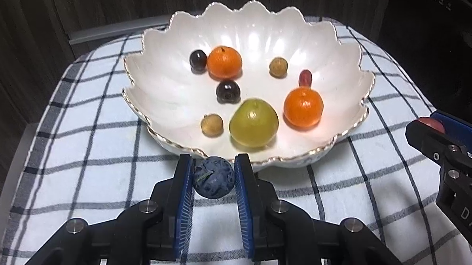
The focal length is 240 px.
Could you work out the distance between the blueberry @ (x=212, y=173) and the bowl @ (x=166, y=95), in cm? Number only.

19.7

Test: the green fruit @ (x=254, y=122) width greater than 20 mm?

Yes

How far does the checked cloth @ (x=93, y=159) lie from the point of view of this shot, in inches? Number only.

9.6

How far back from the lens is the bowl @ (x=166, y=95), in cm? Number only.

29.4

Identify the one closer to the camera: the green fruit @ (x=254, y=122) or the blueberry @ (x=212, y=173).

blueberry

